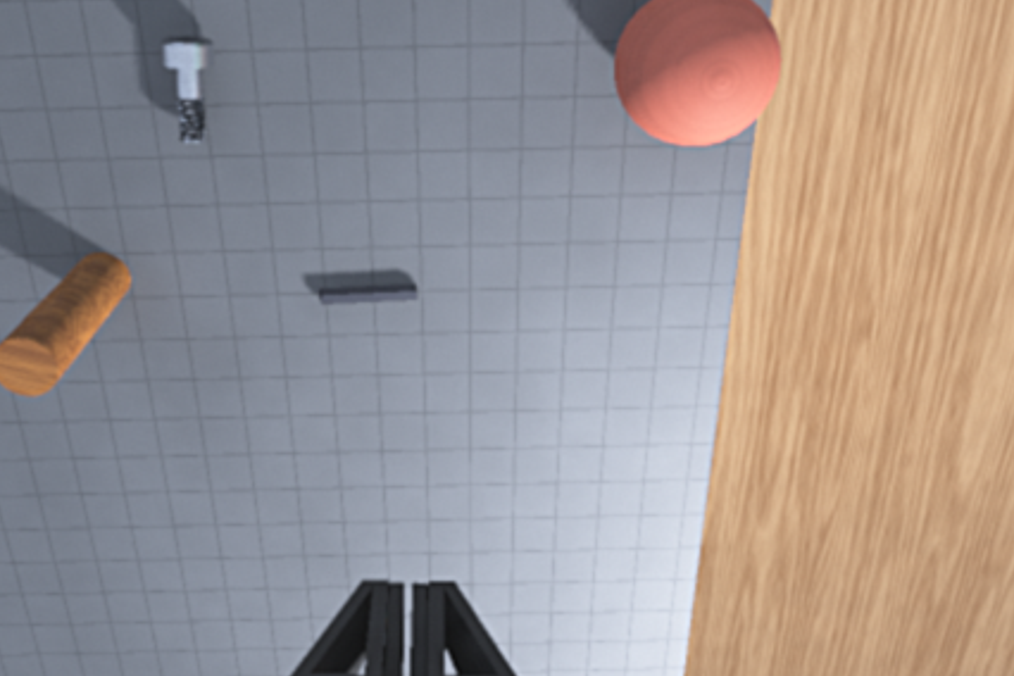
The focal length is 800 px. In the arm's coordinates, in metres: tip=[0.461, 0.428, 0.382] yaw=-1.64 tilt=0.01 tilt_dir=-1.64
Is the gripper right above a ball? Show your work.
Ball: pixel (696, 65)
Going straight down, the gripper lands at: (418, 122)
Error right in the picture ≈ 0.105 m
Error up in the picture ≈ 0.040 m
Picture right, in the arm's axes = (cos(yaw), sin(yaw)) = (cos(-1.64), sin(-1.64)) = (-0.069, -0.998)
Picture up, in the arm's axes = (-sin(yaw), cos(yaw)) = (0.998, -0.069)
Move = error right × picture right + error up × picture up = 0.105 × (-0.069, -0.998) + 0.040 × (0.998, -0.069) = (0.033, -0.108) m
Target = tip + move = (0.461, 0.428) + (0.033, -0.108) = (0.494, 0.320) m
Length of the move = √(0.033² + (-0.108)²) = 0.113 m
Lined up (within 0.02 m)? 0.113 ≥ 0.02, so no
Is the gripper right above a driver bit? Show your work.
Driver bit: pixel (367, 293)
Going straight down, the gripper lands at: (418, 122)
Error right in the picture ≈ -0.025 m
Error up in the picture ≈ -0.086 m
Picture right, in the arm's axes = (cos(yaw), sin(yaw)) = (cos(-1.64), sin(-1.64)) = (-0.069, -0.998)
Picture up, in the arm's axes = (-sin(yaw), cos(yaw)) = (0.998, -0.069)
Move = error right × picture right + error up × picture up = -0.025 × (-0.069, -0.998) + (-0.086) × (0.998, -0.069) = (-0.084, 0.031) m
Target = tip + move = (0.461, 0.428) + (-0.084, 0.031) = (0.377, 0.459) m
Length of the move = √((-0.084)² + 0.031²) = 0.090 m
Lined up (within 0.02 m)? 0.090 ≥ 0.02, so no
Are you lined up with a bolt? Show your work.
Bolt: pixel (189, 82)
Going straight down, the gripper lands at: (418, 122)
Error right in the picture ≈ -0.102 m
Error up in the picture ≈ 0.022 m
Picture right, in the arm's axes = (cos(yaw), sin(yaw)) = (cos(-1.64), sin(-1.64)) = (-0.069, -0.998)
Picture up, in the arm's axes = (-sin(yaw), cos(yaw)) = (0.998, -0.069)
Move = error right × picture right + error up × picture up = -0.102 × (-0.069, -0.998) + 0.022 × (0.998, -0.069) = (0.029, 0.100) m
Target = tip + move = (0.461, 0.428) + (0.029, 0.100) = (0.490, 0.528) m
Length of the move = √(0.029² + 0.100²) = 0.104 m
Lined up (within 0.02 m)? 0.104 ≥ 0.02, so no
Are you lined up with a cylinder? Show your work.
Cylinder: pixel (60, 324)
Going straight down, the gripper lands at: (418, 122)
Error right in the picture ≈ -0.151 m
Error up in the picture ≈ -0.072 m
Picture right, in the arm's axes = (cos(yaw), sin(yaw)) = (cos(-1.64), sin(-1.64)) = (-0.069, -0.998)
Picture up, in the arm's axes = (-sin(yaw), cos(yaw)) = (0.998, -0.069)
Move = error right × picture right + error up × picture up = -0.151 × (-0.069, -0.998) + (-0.072) × (0.998, -0.069) = (-0.061, 0.156) m
Target = tip + move = (0.461, 0.428) + (-0.061, 0.156) = (0.400, 0.584) m
Length of the move = √((-0.061)² + 0.156²) = 0.168 m
Lined up (within 0.02 m)? 0.168 ≥ 0.02, so no
